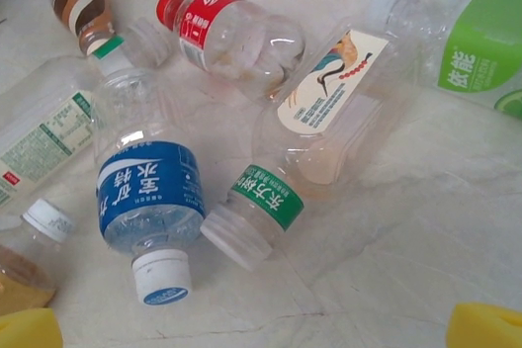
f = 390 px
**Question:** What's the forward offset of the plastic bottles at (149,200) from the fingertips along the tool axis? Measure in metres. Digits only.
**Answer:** 0.118

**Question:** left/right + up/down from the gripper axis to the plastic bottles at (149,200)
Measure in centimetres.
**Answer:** left: 5.5 / down: 3.2

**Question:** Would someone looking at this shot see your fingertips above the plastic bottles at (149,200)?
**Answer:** no

